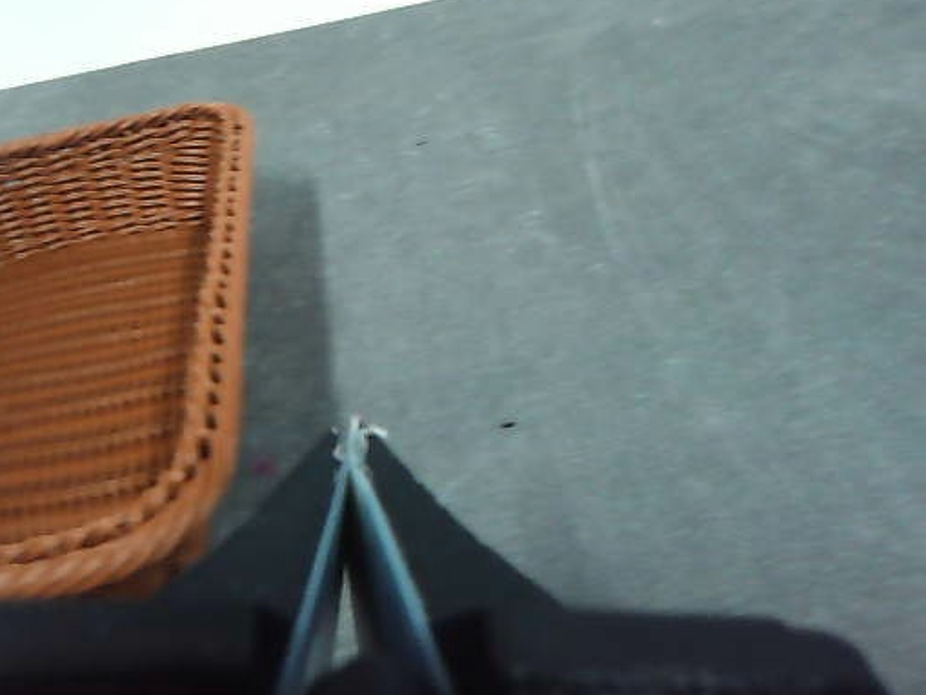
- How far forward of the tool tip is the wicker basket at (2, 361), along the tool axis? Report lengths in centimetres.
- 21.6 cm
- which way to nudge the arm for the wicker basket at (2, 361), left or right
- left
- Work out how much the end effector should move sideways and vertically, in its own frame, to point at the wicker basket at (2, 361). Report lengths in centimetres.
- 15.8 cm left / 9.0 cm down
